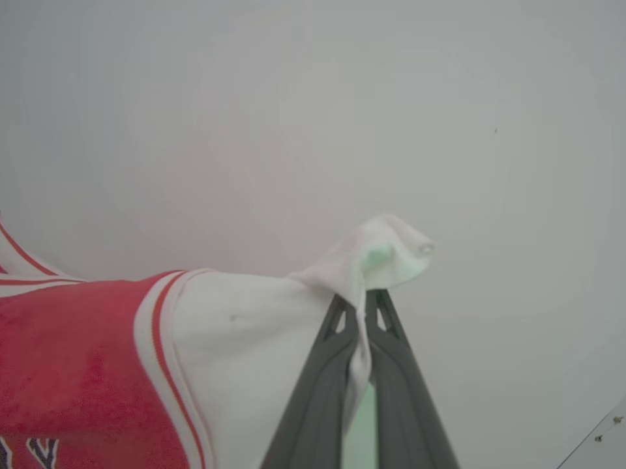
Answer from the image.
distance from camera to the surface at (x=289, y=142): 30.3 cm
the surface at (x=472, y=266) / the surface at (x=362, y=199) distance: 13.3 cm
measured distance the surface at (x=82, y=88) to the surface at (x=353, y=199): 27.0 cm
